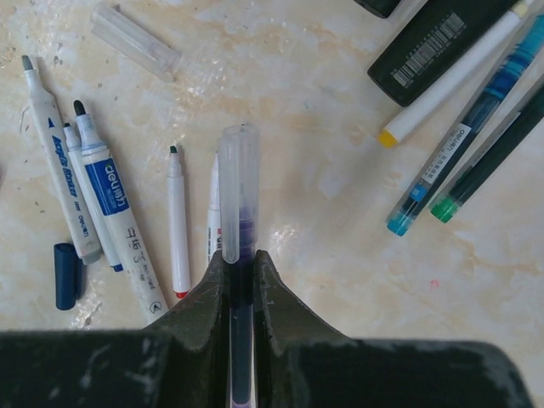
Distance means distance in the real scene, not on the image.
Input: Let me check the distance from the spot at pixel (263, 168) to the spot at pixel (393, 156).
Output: 6.4 cm
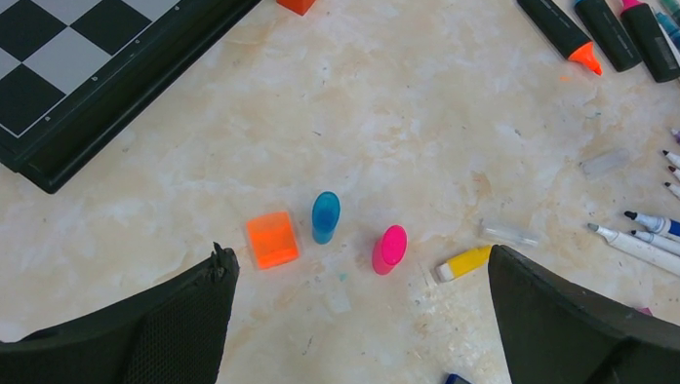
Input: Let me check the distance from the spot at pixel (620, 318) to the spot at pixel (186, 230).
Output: 25.0 cm
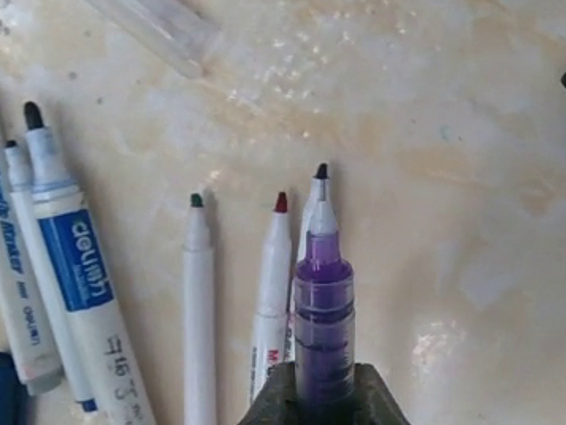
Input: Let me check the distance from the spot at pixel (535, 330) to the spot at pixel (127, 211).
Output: 12.1 cm
